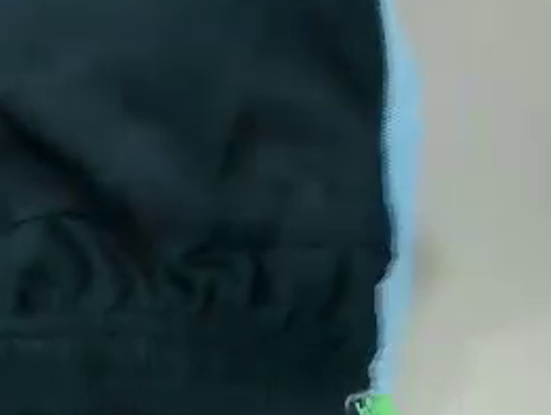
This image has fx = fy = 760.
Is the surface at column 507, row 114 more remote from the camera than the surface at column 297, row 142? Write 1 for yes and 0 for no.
1

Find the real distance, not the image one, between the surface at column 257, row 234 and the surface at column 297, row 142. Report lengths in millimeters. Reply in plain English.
Straight-line distance, the surface at column 257, row 234 to the surface at column 297, row 142: 24 mm.

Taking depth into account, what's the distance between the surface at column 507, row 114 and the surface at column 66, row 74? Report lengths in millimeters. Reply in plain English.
The Euclidean distance from the surface at column 507, row 114 to the surface at column 66, row 74 measures 163 mm.

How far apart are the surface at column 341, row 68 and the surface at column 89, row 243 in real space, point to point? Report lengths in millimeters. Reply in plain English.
As the crow flies, the surface at column 341, row 68 to the surface at column 89, row 243 is 75 mm.

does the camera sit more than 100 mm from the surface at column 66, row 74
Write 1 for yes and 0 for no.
1

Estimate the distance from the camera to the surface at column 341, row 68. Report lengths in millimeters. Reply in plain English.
The surface at column 341, row 68 has a depth from the camera of 176 mm.

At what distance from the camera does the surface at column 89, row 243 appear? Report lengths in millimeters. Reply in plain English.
The camera depth at the surface at column 89, row 243 is 184 mm.

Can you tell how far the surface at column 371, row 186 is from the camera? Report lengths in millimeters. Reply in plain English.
Measured from the camera, the surface at column 371, row 186 is 178 mm away.

